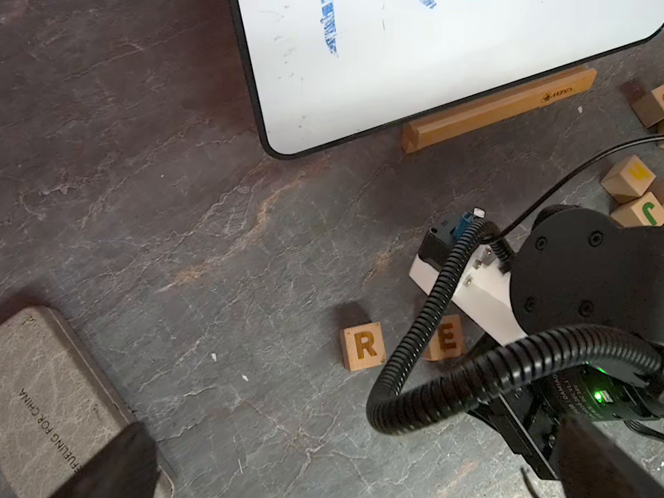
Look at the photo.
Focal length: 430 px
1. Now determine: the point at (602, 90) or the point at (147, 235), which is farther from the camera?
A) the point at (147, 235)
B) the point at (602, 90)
B)
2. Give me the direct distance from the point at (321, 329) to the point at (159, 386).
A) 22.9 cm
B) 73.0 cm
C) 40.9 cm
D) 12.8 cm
D)
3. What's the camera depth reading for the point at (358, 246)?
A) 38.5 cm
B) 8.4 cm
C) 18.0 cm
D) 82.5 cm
A)
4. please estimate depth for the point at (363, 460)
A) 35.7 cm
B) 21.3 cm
A)
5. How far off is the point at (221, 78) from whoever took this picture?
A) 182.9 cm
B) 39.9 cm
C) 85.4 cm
B)
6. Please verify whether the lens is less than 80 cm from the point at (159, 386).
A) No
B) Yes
B)
